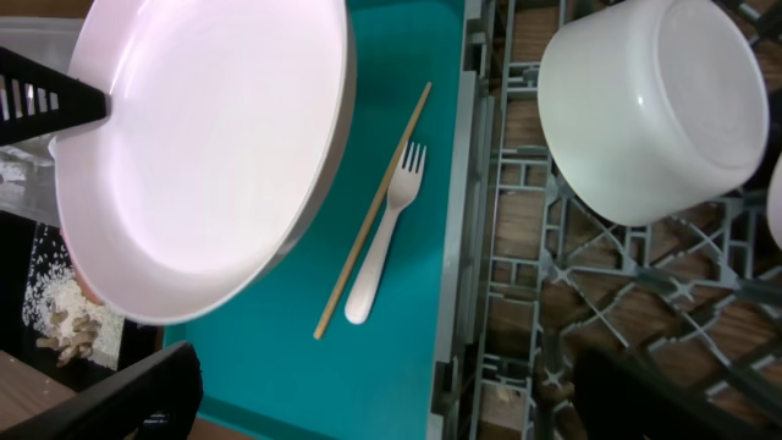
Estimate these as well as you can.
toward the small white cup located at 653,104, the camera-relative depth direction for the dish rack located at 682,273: closer
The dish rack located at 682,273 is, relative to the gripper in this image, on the right.
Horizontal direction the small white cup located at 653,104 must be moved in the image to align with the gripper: left.
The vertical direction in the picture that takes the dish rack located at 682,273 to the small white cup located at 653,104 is up.
